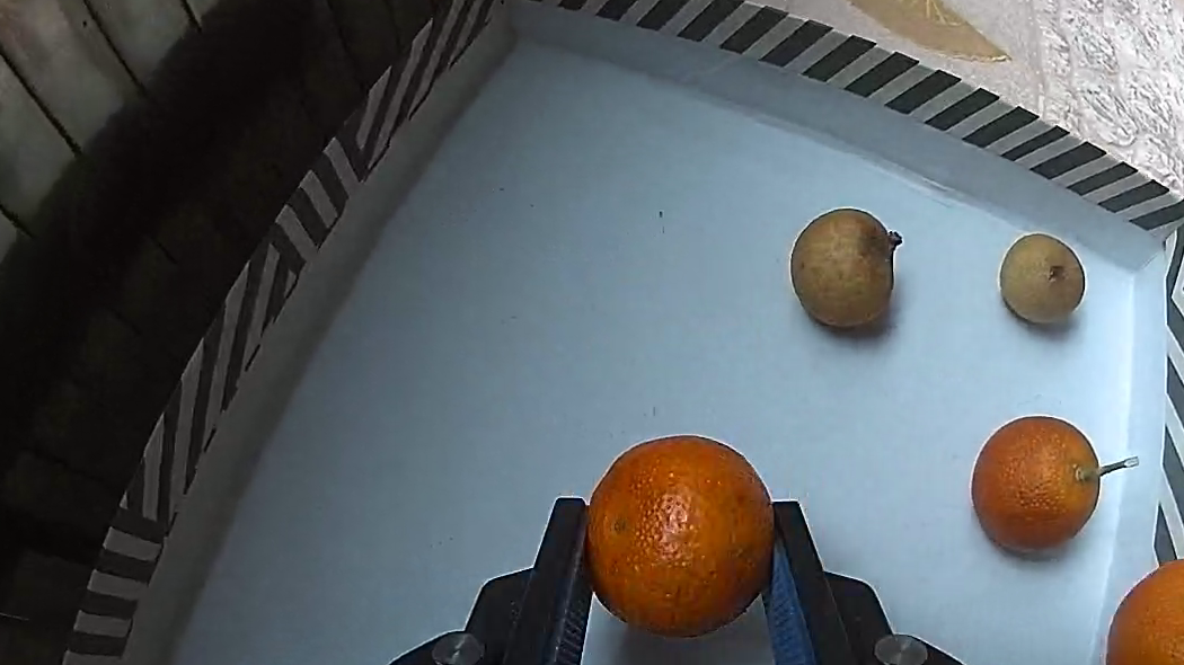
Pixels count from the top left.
Input: The white tray at column 572, row 286 is the goal; which way does the orange at column 679, row 515 move relative to the camera: farther or closer?
Output: farther
Input: Tell me whether the orange at column 679, row 515 needs to go down or up in the image to reach the white tray at column 572, row 286.
Output: up
Input: Is the orange at column 679, row 515 over 6 cm across?
Output: no
